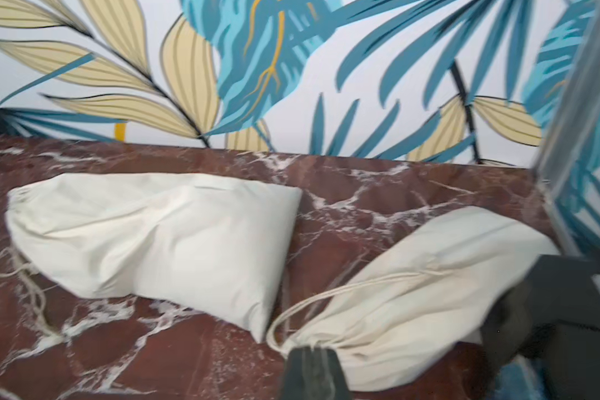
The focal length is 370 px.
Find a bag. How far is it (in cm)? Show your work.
Position in the image: (180, 238)
Opposite edges: (8, 200), (284, 266)
Apparent size = sqrt((284 - 8)^2 + (266 - 200)^2) = 284 px
Real size ≈ 27.7 cm
Depth = focal length * real size / apparent size = 370 * 27.7 / 284 = 36.1 cm
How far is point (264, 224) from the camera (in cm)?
40.3
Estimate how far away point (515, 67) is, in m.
0.51
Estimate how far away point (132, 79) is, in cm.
57.1
